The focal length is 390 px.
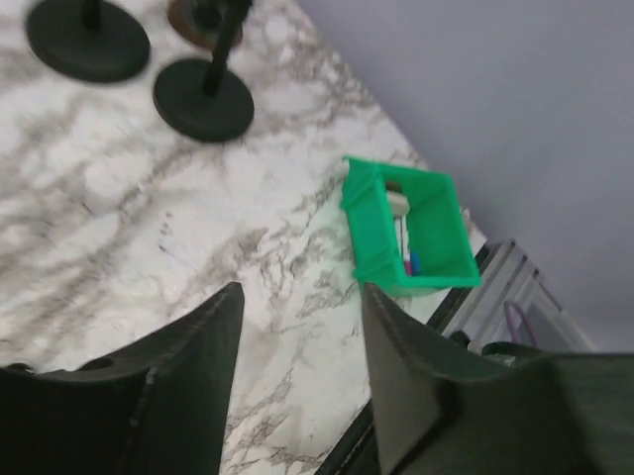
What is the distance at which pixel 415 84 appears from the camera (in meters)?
0.576

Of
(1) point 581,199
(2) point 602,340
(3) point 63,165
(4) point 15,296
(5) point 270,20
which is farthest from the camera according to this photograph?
(2) point 602,340

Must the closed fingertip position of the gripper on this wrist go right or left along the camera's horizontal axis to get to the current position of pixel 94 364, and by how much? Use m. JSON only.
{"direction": "left", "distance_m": 0.037}

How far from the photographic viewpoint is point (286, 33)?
559 millimetres

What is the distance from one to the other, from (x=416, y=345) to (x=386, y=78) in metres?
0.589

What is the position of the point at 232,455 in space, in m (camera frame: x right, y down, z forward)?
(-0.074, 0.180, 0.325)

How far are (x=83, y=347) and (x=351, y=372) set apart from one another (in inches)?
9.75

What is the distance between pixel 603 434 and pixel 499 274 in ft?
1.984

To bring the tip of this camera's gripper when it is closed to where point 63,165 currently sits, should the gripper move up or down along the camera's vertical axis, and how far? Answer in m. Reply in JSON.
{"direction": "up", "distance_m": 0.088}

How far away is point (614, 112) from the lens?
0.443 meters

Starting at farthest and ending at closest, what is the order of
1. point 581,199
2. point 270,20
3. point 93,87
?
point 270,20
point 581,199
point 93,87

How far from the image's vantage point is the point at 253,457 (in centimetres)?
33.2

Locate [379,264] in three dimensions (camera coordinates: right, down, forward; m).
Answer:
(0.062, 0.023, 0.403)

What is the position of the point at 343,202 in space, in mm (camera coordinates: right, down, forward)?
(28, -49, 474)

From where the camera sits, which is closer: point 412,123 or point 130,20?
point 130,20

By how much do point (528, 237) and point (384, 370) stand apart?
1.939 ft

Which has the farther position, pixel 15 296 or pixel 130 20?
pixel 130 20

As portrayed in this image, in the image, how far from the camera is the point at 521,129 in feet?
1.693

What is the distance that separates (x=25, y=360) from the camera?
0.284m

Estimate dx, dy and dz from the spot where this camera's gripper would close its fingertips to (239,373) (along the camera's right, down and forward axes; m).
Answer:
(-0.067, 0.101, 0.203)

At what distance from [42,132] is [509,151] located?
1.821 ft

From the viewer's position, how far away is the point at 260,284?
394 mm

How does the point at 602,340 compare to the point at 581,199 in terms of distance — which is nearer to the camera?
the point at 581,199

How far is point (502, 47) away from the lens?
0.480 m

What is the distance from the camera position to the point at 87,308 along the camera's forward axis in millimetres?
315

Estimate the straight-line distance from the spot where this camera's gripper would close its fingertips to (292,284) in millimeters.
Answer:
265

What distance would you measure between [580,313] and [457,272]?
307 millimetres
